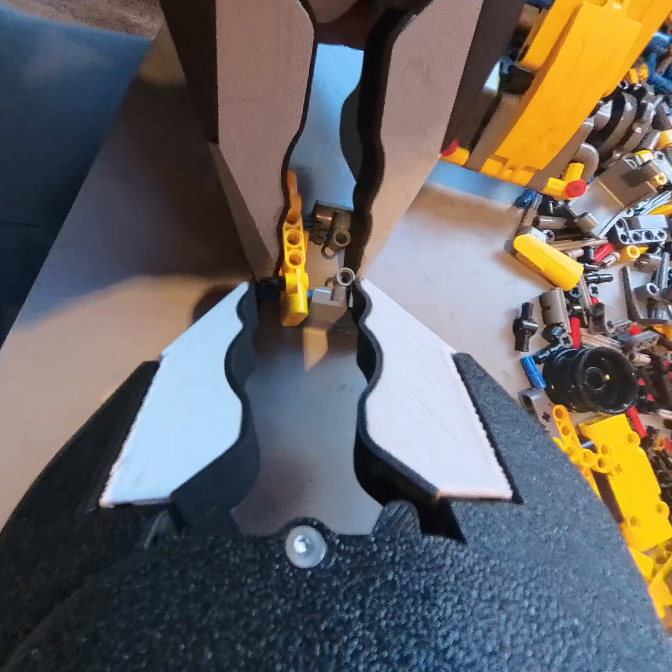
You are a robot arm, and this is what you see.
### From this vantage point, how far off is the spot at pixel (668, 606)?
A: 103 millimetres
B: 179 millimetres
B

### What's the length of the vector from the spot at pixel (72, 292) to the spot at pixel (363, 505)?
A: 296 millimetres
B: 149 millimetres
B

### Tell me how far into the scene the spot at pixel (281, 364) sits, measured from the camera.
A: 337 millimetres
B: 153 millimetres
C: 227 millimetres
B

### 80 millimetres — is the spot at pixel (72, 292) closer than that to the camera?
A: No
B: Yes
A

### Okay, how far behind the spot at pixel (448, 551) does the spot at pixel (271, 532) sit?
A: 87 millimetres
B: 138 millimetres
A

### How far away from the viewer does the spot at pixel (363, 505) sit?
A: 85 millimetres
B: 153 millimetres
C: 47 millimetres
B

